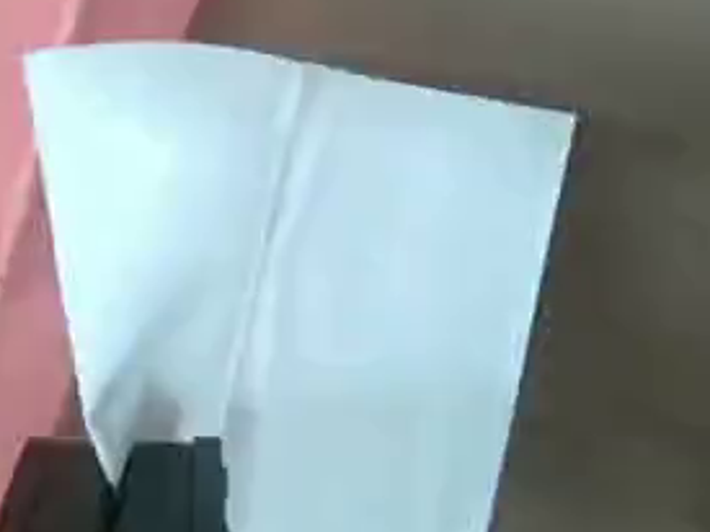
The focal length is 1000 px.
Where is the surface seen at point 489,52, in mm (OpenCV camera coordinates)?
(46, -76, 361)

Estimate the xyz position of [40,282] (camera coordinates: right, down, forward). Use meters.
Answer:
(-0.118, 0.007, 0.365)

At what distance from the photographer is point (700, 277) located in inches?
14.09

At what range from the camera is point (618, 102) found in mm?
351

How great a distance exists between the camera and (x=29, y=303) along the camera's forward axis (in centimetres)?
36.3

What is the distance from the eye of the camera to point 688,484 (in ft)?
1.238

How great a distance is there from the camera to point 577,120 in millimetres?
357

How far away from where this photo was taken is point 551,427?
389mm

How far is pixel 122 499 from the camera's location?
5.23 inches

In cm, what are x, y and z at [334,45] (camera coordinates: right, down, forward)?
(-0.8, -8.4, 37.8)

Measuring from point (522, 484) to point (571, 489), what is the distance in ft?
0.058

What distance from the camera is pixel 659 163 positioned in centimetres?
35.2

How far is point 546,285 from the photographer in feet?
1.232
